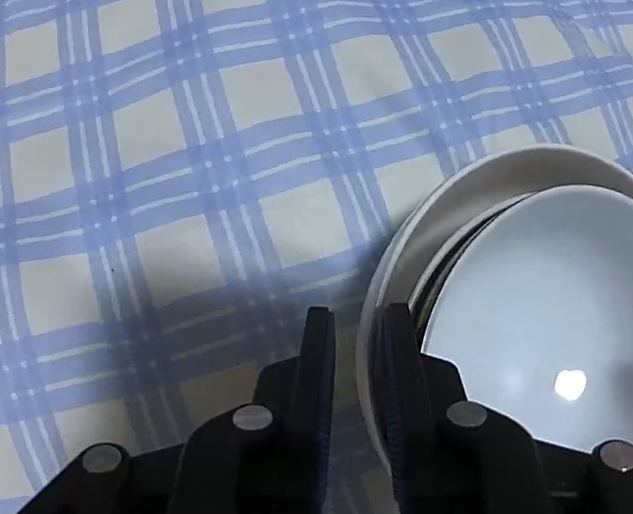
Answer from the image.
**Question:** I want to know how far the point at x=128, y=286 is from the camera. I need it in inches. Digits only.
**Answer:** 6.8

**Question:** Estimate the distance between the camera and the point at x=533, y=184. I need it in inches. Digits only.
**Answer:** 5.7

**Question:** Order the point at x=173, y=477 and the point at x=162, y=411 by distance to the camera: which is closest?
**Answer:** point at x=173, y=477

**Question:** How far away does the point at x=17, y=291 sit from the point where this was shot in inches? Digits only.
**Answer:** 6.4

